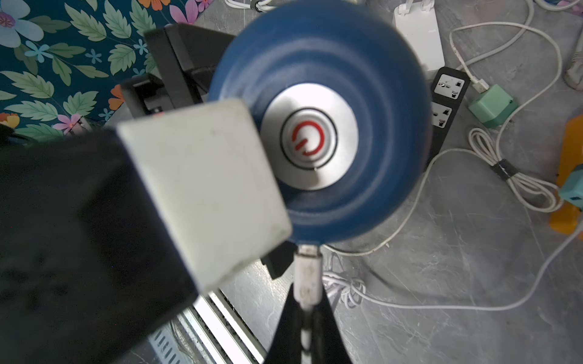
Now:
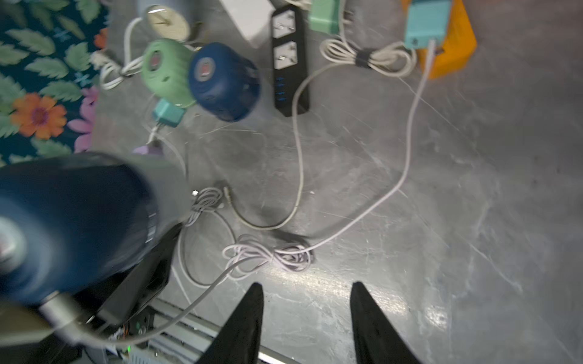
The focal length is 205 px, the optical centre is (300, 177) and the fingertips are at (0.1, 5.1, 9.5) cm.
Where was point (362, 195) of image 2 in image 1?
[436, 282]
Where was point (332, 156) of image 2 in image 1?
[424, 227]
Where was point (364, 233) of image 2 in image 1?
[419, 315]
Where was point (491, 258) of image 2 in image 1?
out of view
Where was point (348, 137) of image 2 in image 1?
[448, 222]
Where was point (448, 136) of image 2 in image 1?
[543, 289]
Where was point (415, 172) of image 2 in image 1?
[498, 300]
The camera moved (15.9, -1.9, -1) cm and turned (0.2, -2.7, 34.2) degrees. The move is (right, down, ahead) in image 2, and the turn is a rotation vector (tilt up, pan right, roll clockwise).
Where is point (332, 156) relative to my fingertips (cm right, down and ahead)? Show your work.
Same point in image 1: (424, 227)
Lens distortion: small
With the camera's turn undone = (424, 227) rotated by (-0.2, 2.7, -34.2) degrees = (444, 146)
Shift in x = 444 - 332 = 112 px
Pixels from centre = 444 - 300 = 144 px
Depth = (focal length · move right - pixels from centre · move ahead) / shift = (205 · 15.9 - 144 · (-1)) / 112 = (3259.5 - (-144)) / 112 = 3403.5 / 112 = 30.4 cm
Right of the camera ≈ 4.8 cm
Down from the camera ≈ -2.9 cm
From the fingertips = (right, down, depth) - fingertips = (4.8, -2.9, 30.4) - (0.1, 5.1, 9.5) = (4.7, -8.0, 20.9) cm
Would closing now pinch that exact spot? no
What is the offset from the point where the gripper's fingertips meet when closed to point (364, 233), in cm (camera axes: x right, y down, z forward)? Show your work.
Same point in image 1: (419, 315)
Lens distortion: small
With the camera's turn undone = (419, 315) rotated by (-0.2, 2.7, -34.2) degrees = (492, 224)
Shift in x = 492 - 364 = 128 px
Pixels from centre = 492 - 300 = 192 px
Depth = (focal length · move right - pixels from centre · move ahead) / shift = (205 · 15.9 - 192 · (-1)) / 128 = (3259.5 - (-192)) / 128 = 3451.5 / 128 = 27.0 cm
Right of the camera ≈ 8.5 cm
Down from the camera ≈ 7.0 cm
From the fingertips = (right, down, depth) - fingertips = (8.5, 7.0, 27.0) - (0.1, 5.1, 9.5) = (8.4, 1.9, 17.5) cm
Would closing now pinch that exact spot? no
